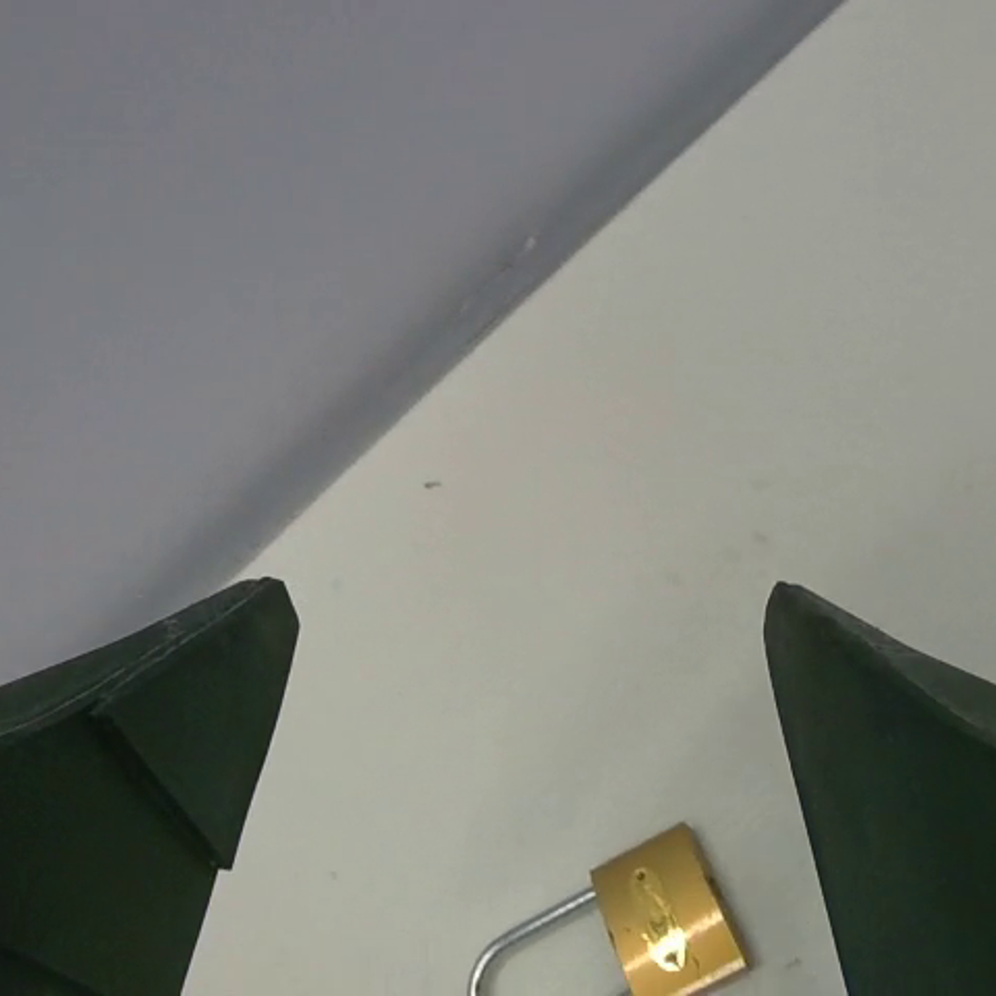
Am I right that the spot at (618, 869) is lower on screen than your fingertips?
Yes.
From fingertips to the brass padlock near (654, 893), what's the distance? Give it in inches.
Roughly 8.5 in.
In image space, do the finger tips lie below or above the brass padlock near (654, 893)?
Above.
